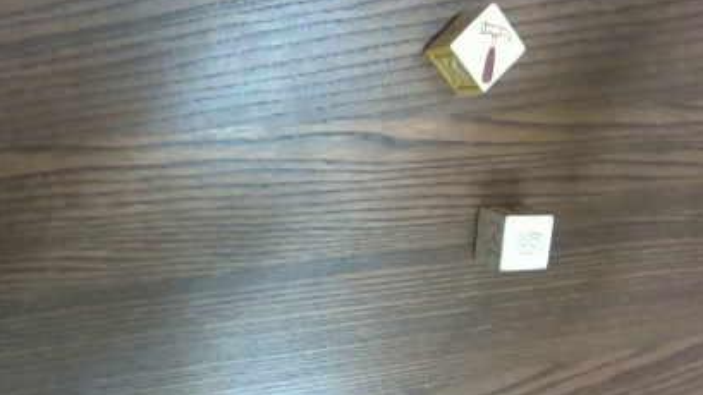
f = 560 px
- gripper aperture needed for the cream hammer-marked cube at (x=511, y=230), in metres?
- 0.041 m
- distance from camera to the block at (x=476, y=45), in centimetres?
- 26.5 cm
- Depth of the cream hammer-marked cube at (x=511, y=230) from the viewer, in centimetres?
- 29.7 cm
